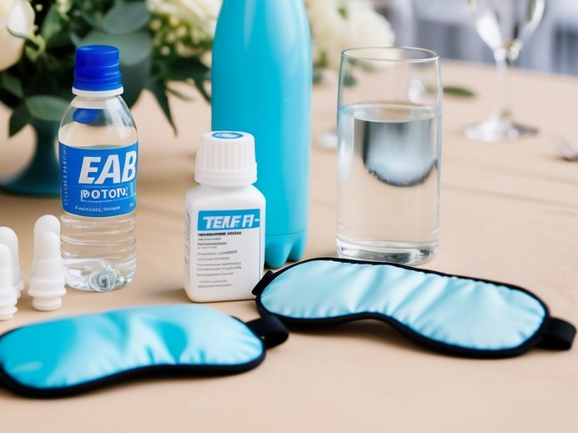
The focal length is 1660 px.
[INFO] distant one of the blue satin eye mask at (115, 350), the blue insulated water bottle at (267, 66): the blue insulated water bottle
[INFO] object width the clear plastic water bottle at (98, 176): 5.0 cm
[INFO] viewer distance to the clear plastic water bottle at (98, 176): 107.5 cm
[INFO] the clear plastic water bottle at (98, 176) measured length: 16.3 cm
[INFO] the white pill bottle at (223, 221) actual length: 10.8 cm
[INFO] the white pill bottle at (223, 221) - width: 5.1 cm
